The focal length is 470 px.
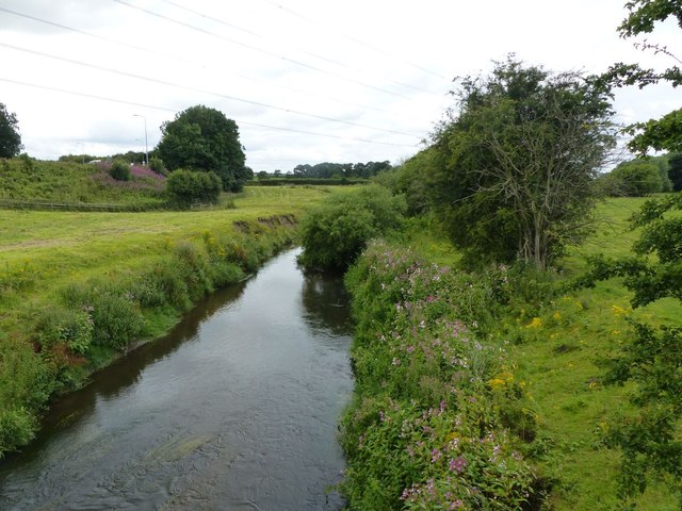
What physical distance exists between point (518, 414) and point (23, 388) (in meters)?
13.3

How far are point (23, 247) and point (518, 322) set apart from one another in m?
24.3

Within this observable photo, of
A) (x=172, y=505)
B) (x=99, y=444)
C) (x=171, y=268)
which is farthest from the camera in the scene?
(x=171, y=268)

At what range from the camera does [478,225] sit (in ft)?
65.9

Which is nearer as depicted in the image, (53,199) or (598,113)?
(598,113)

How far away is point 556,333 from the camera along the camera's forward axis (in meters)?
14.1

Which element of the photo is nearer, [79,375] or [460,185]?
[79,375]

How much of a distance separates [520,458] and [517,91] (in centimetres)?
1590

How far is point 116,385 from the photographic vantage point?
15828mm

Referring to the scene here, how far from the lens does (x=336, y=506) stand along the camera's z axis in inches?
383

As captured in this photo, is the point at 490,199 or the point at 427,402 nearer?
the point at 427,402

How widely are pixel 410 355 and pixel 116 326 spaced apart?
11.9 metres

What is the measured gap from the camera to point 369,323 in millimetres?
18547

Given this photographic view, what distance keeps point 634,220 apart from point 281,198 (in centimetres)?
6627

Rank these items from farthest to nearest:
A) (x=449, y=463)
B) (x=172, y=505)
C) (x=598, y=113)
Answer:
(x=598, y=113), (x=172, y=505), (x=449, y=463)

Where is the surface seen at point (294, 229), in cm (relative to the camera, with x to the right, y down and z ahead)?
(-501, -282, 5053)

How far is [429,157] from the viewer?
76.8ft

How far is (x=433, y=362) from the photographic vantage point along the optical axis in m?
11.5

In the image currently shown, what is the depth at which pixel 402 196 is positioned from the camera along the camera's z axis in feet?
126

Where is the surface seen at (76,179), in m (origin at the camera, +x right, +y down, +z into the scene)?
(-30.58, -8.80, 53.94)

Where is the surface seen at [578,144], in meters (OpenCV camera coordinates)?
(9.14, -4.30, 18.02)

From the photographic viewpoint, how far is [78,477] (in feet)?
35.9

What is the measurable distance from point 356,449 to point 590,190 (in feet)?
45.7
